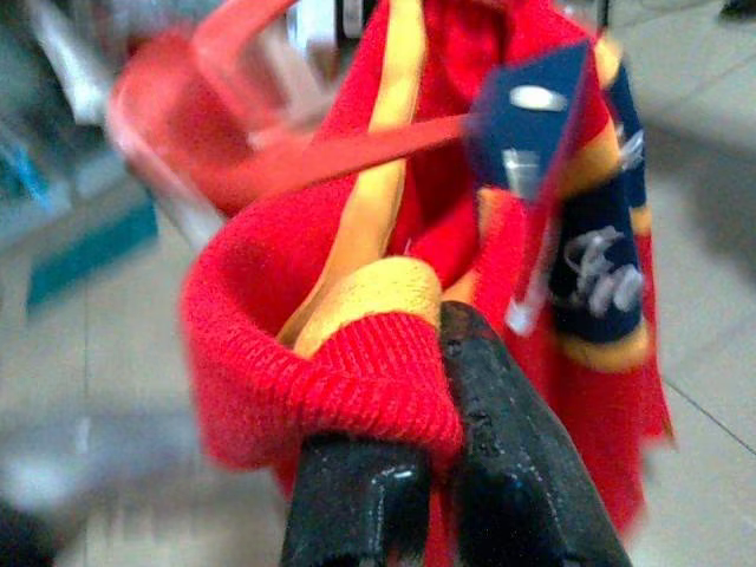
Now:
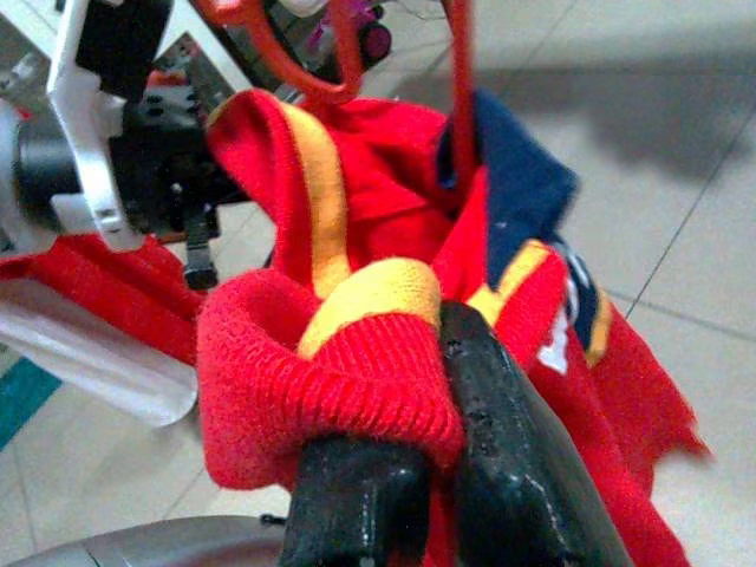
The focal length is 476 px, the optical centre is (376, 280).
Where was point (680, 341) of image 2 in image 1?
[698, 423]
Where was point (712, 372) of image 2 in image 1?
[715, 460]
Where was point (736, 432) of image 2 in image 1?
[713, 517]
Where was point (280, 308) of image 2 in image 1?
on the gripper
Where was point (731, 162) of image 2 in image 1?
out of view
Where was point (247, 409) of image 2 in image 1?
on the gripper
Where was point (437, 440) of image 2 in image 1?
on the gripper
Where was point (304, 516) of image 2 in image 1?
on the gripper
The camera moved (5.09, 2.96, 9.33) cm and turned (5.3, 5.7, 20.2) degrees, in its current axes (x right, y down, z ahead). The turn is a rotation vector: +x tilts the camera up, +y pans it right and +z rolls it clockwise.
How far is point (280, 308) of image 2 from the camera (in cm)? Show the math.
Same point in image 1: it moves with the camera, so can't triangulate
Depth ≈ 8.4 cm
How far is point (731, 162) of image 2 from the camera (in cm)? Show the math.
Same point in image 1: out of view, so can't triangulate
Depth ≈ 80.4 cm
